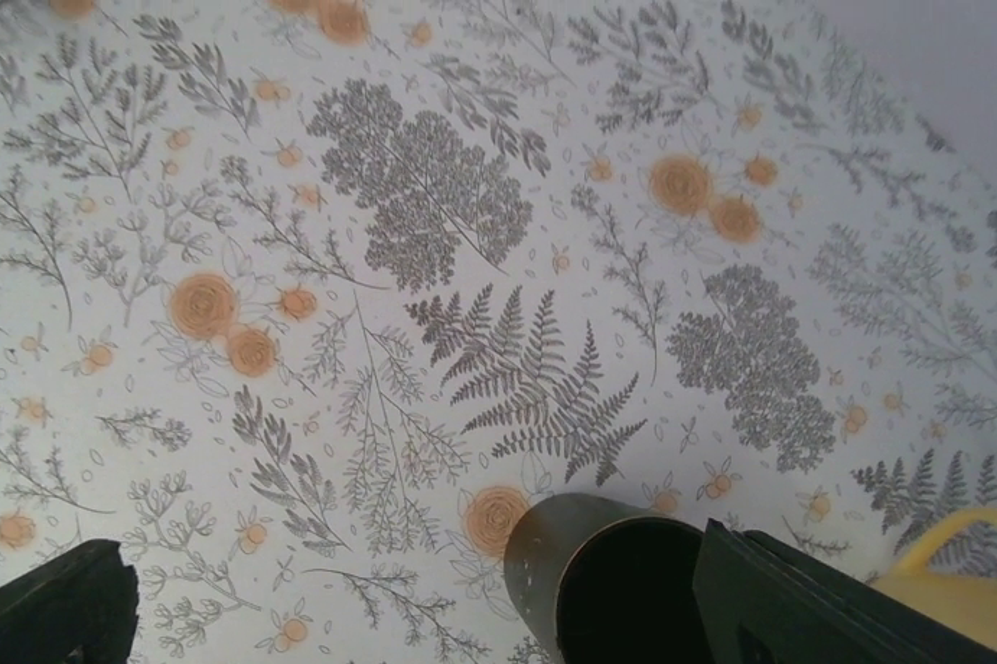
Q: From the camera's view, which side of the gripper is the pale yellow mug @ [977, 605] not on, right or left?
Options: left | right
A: left
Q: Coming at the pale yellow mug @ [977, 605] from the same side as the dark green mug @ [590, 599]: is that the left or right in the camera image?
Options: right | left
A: left
